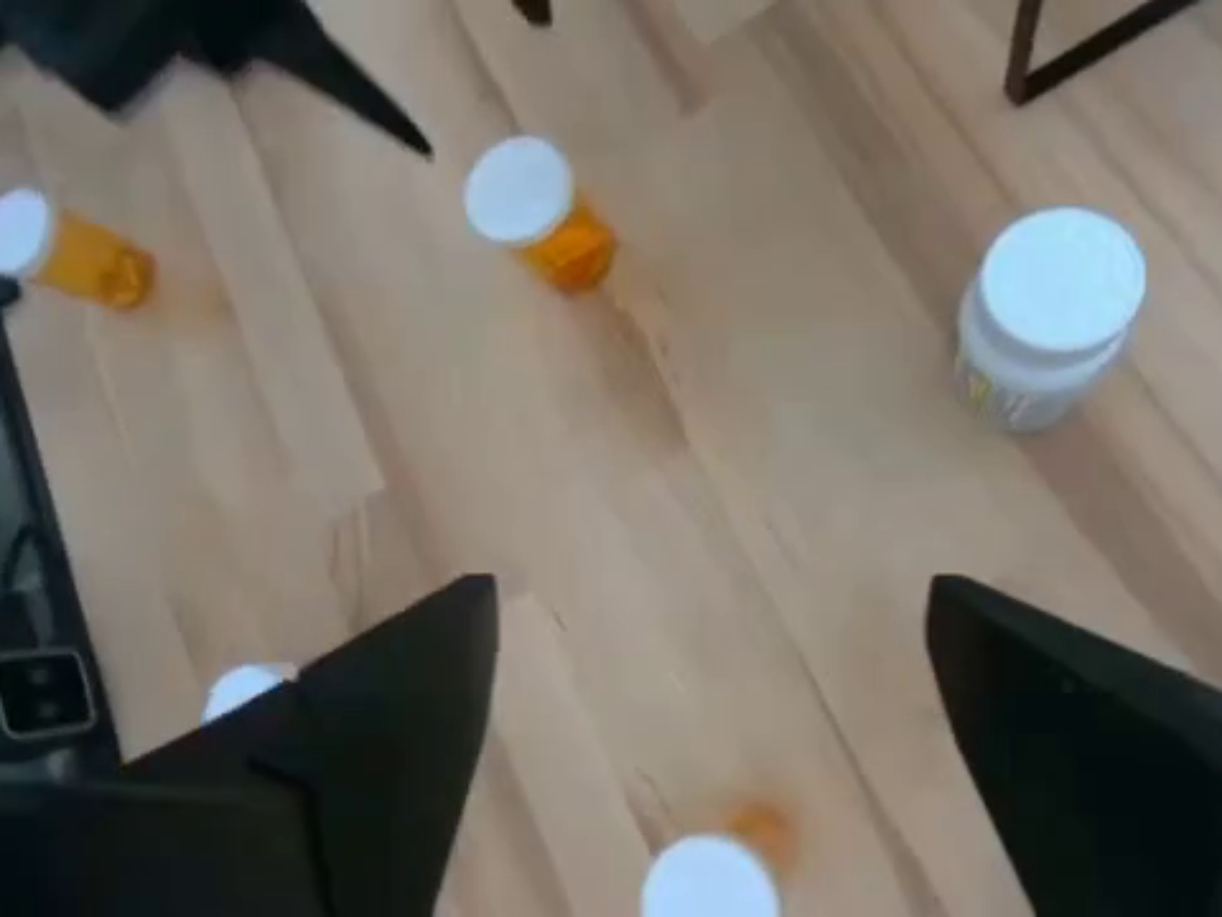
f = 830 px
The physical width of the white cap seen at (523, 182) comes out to 44 millimeters.
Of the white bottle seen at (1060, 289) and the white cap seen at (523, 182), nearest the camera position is the white bottle.
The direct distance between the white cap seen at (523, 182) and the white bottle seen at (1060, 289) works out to 198 millimeters.
